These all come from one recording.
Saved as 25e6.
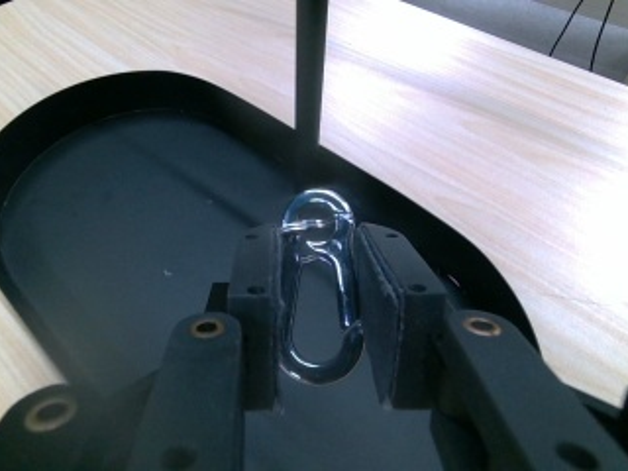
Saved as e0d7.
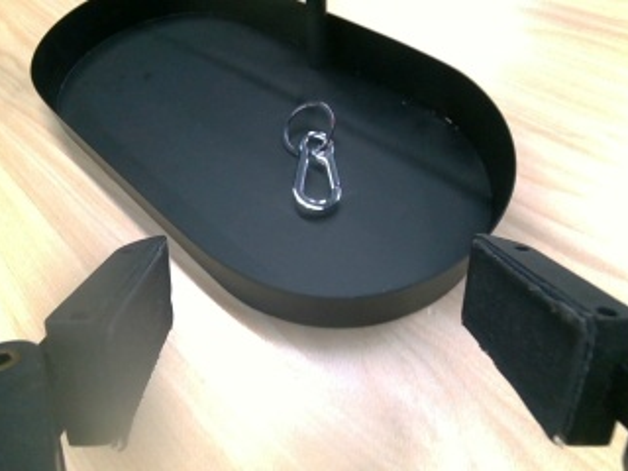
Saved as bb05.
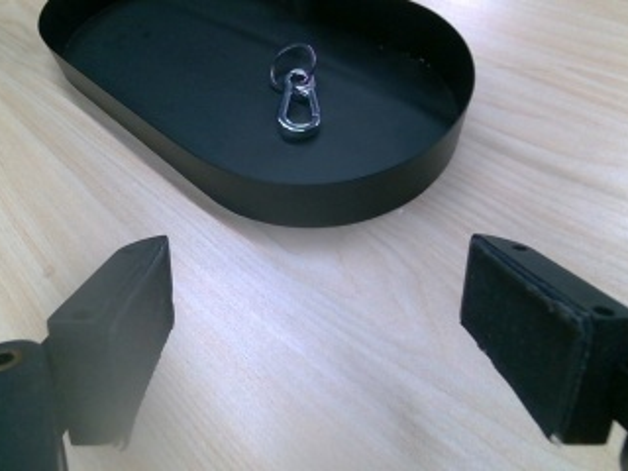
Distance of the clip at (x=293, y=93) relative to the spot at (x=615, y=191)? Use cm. 16.1
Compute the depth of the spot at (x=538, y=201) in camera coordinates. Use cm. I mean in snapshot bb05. 19.7
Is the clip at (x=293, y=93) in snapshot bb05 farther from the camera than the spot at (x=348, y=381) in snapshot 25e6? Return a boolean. true
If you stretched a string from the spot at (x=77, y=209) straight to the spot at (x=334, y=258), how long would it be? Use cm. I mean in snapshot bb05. 13.2
